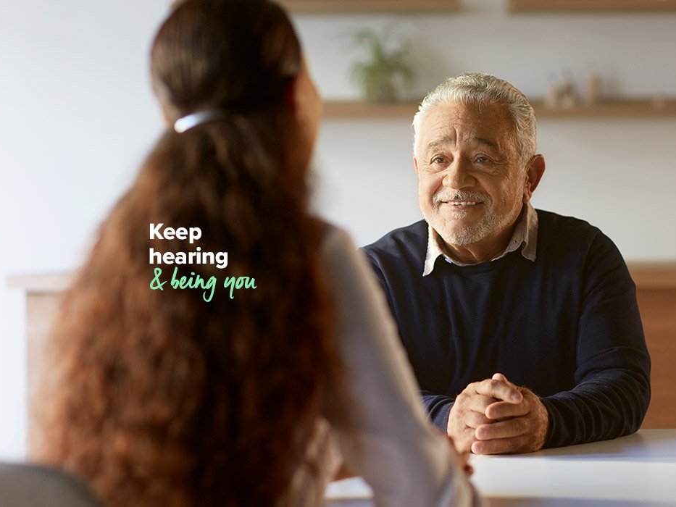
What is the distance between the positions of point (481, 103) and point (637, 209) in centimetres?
231

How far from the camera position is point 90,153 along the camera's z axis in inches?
161

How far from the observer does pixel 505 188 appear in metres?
1.95

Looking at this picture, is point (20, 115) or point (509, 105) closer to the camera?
point (509, 105)

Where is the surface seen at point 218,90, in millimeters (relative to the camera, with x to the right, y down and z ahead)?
(-118, -161, 827)

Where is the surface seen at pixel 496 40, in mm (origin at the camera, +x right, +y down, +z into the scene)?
(738, -989, 3912)

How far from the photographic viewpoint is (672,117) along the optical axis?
3.87 meters

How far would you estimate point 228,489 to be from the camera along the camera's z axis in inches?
31.1

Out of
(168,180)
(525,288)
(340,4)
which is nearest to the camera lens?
(168,180)

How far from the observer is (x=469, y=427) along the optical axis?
139 cm

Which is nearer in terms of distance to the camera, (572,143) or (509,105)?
(509,105)

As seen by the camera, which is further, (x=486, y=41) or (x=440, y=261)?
(x=486, y=41)

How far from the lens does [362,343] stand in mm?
835

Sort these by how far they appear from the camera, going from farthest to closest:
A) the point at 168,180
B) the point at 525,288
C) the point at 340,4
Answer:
the point at 340,4
the point at 525,288
the point at 168,180

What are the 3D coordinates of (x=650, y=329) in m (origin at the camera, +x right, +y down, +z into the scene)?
(1.19, 0.29, 3.19)

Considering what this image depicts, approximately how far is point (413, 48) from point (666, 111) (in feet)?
3.86

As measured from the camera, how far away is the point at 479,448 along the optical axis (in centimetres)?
136

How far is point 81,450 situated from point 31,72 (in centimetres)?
367

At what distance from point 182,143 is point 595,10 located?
343cm

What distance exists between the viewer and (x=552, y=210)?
155 inches

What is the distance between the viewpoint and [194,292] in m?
0.79

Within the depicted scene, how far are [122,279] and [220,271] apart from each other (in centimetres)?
10

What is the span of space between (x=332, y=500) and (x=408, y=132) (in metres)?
3.01
